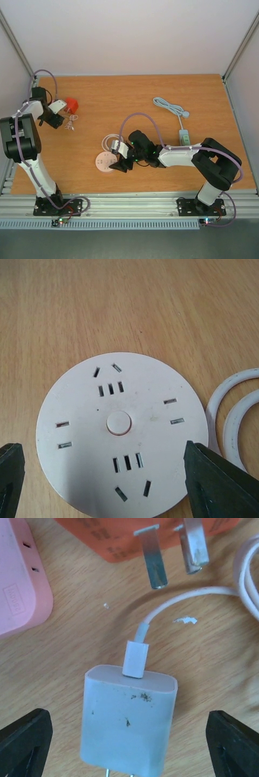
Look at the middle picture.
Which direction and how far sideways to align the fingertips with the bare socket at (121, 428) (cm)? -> Right by 1.0 cm
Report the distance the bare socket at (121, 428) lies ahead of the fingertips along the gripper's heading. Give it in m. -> 0.037 m
